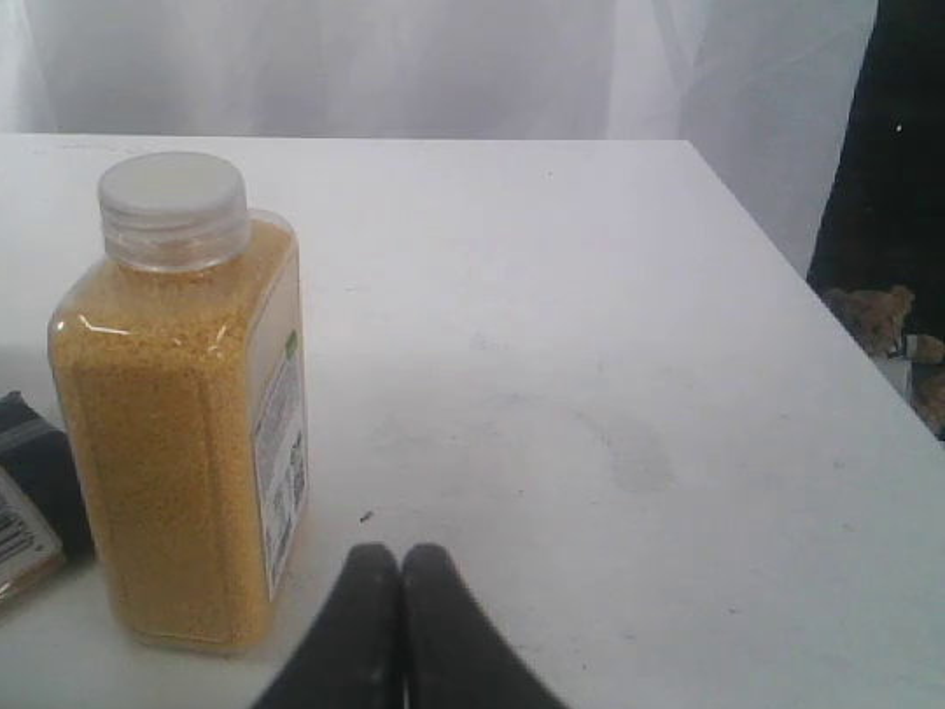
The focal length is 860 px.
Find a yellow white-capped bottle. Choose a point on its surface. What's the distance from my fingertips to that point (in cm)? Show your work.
Where the fingertips would meet: pixel (395, 625), depth ≈ 12.0 cm
Yellow white-capped bottle: pixel (186, 422), depth ≈ 24.1 cm
Forward = object depth − fingertip depth = 24.1 − 12.0 = 12.1 cm
Right of the fingertips ≈ -5.7 cm
Down from the fingertips ≈ -2.3 cm
Total distance = √(forward² + right² + down²) = √(12.1² + (-5.7)² + (-2.3)²) = 13.6 cm
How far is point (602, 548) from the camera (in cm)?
34.8
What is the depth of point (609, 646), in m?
0.311
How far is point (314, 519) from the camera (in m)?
0.359
